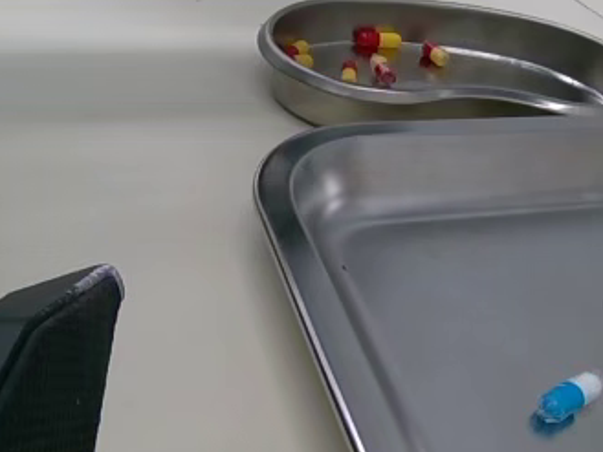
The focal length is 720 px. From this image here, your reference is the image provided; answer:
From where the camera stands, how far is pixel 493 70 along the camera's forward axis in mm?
369

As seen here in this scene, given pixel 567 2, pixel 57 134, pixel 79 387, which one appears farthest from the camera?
pixel 567 2

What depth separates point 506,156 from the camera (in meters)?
0.266

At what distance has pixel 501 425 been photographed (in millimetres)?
187

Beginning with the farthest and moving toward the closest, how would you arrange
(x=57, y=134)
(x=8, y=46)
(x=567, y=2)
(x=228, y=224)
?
(x=567, y=2) → (x=8, y=46) → (x=57, y=134) → (x=228, y=224)

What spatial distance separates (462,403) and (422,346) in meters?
0.022

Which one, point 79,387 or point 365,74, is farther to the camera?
point 365,74

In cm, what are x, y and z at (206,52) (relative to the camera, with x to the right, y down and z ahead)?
(-4.8, -8.6, 35.6)

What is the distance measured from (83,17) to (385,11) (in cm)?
15.8

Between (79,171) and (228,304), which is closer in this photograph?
(228,304)

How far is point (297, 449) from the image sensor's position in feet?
0.568

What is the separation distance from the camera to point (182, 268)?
0.224 metres

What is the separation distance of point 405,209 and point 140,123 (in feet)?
0.381

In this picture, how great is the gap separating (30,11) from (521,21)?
0.256m

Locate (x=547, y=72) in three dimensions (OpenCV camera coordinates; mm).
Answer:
(127, -80, 370)

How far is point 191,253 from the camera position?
0.754ft

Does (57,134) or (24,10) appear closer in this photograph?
(57,134)

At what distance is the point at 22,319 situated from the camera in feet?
0.244

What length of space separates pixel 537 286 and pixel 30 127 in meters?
0.201

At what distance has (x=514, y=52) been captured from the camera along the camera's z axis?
37.7 cm

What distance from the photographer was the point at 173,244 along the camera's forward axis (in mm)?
232

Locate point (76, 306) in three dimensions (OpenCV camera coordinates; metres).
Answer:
(-0.026, 0.009, 0.083)

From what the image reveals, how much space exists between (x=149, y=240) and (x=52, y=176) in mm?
52
